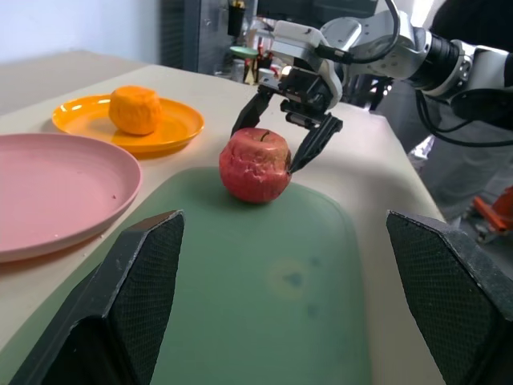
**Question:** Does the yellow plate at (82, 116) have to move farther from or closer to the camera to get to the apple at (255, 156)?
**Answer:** Closer

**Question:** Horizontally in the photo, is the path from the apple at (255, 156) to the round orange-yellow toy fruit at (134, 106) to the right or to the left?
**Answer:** Left

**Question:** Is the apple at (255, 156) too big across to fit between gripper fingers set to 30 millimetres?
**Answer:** Yes

